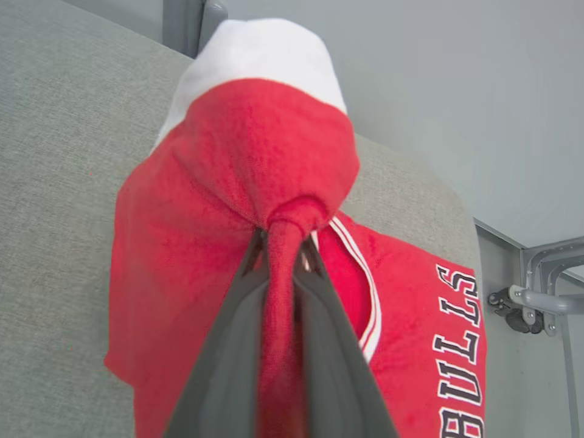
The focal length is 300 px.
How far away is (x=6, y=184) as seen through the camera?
17.7cm

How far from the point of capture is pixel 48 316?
164 millimetres

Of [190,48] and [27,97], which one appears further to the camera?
[190,48]

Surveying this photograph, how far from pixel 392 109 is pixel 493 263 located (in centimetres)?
52.4

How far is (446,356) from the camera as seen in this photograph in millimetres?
240

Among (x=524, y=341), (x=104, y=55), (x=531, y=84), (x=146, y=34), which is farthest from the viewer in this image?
(x=524, y=341)

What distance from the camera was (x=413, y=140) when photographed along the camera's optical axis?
0.614 m

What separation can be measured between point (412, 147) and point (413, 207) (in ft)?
1.203

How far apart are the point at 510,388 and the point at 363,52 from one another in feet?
2.716

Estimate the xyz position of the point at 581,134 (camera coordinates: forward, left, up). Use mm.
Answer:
(496, -497, 144)

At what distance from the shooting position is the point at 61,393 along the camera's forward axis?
0.156m

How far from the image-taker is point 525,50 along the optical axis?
0.408 m

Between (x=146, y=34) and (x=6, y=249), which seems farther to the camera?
(x=146, y=34)

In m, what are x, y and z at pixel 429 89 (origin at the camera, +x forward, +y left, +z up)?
(0.503, -0.233, 0.222)

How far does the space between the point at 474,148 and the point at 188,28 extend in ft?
1.908

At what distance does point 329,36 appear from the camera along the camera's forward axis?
46.4 cm

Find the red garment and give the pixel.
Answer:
[257,146]

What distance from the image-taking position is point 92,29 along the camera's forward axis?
25.1 centimetres
